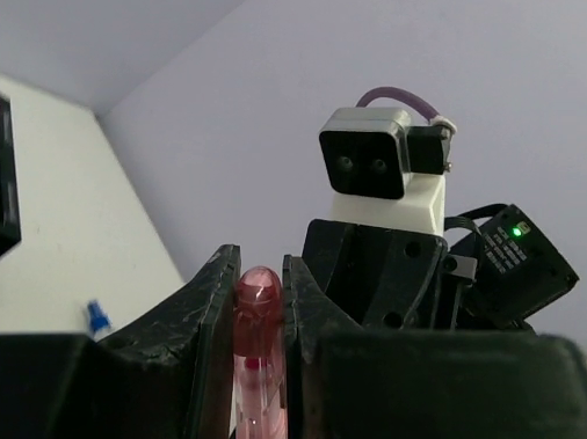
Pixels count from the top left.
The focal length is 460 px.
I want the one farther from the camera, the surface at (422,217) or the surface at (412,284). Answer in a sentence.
Of the pair the surface at (422,217) and the surface at (412,284), the one farther out is the surface at (422,217).
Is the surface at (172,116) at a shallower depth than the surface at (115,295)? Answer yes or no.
No.
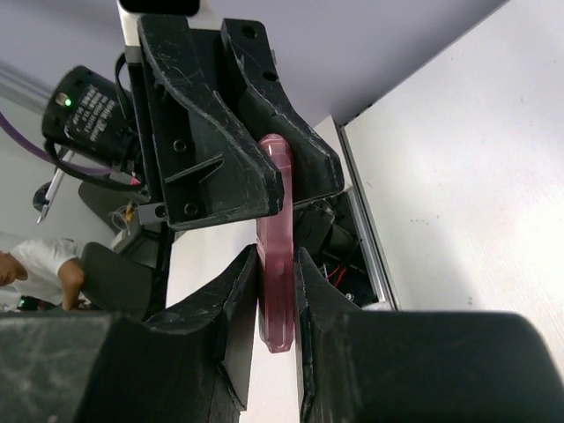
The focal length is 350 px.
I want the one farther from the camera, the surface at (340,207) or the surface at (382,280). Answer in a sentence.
Of the pair the surface at (340,207) and the surface at (382,280), the one farther out is the surface at (340,207).
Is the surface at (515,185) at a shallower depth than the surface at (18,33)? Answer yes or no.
Yes.
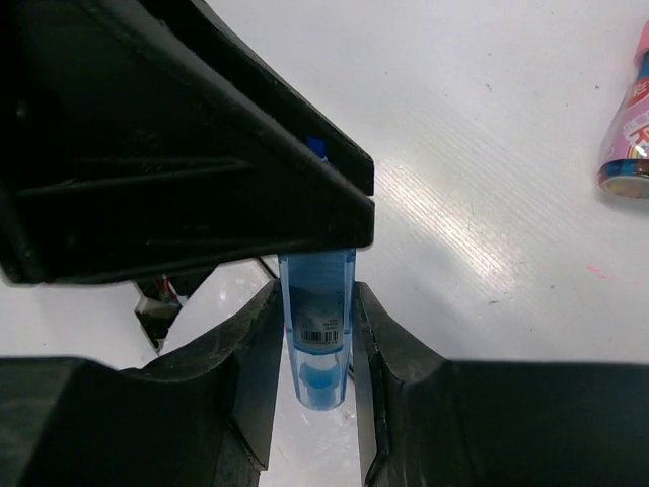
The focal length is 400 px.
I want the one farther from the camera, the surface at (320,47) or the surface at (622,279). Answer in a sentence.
Of the pair the surface at (320,47) and the surface at (622,279), the one farther out is the surface at (320,47).
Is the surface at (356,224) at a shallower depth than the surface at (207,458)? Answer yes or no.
No.
